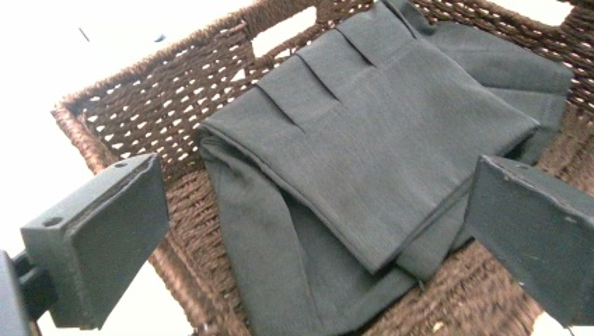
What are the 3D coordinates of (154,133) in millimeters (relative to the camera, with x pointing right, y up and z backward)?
(-120, 29, -257)

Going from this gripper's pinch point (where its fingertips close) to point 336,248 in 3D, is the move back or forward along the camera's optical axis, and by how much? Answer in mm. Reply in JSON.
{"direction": "forward", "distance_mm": 103}

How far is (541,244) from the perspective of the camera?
63 mm

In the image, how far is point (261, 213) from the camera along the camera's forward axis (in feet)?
0.745

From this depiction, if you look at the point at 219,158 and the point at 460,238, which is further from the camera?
the point at 219,158

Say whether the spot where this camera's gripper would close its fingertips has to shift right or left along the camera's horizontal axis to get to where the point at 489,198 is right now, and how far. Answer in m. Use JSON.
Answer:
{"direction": "right", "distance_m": 0.040}

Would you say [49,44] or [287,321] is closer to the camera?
[287,321]

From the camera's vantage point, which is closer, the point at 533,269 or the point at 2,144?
the point at 533,269

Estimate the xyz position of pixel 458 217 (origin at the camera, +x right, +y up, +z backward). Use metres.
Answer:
(0.119, -0.037, -0.224)

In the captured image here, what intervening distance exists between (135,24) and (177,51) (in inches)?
61.05

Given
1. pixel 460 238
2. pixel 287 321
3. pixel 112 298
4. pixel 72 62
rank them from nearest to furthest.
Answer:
pixel 112 298, pixel 287 321, pixel 460 238, pixel 72 62

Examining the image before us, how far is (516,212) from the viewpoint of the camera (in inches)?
2.73

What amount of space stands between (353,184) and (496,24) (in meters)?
0.246

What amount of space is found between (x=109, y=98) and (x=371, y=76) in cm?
21.4

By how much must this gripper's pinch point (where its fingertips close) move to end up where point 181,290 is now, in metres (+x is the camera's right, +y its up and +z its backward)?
(-0.066, -0.058, -0.036)

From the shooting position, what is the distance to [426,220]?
0.219m

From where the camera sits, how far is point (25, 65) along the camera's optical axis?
4.254ft

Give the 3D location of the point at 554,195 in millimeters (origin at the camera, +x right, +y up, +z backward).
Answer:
(53, -6, -62)

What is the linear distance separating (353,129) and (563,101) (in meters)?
0.194

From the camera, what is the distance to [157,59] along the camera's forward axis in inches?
8.69

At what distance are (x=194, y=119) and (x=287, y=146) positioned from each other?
96 millimetres

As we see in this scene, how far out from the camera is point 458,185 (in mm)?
230

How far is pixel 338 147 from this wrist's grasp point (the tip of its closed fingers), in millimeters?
139

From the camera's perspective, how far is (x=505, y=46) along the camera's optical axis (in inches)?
11.68

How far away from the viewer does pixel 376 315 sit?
216mm

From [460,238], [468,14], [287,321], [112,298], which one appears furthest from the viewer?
[468,14]

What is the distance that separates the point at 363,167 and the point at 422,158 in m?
0.048
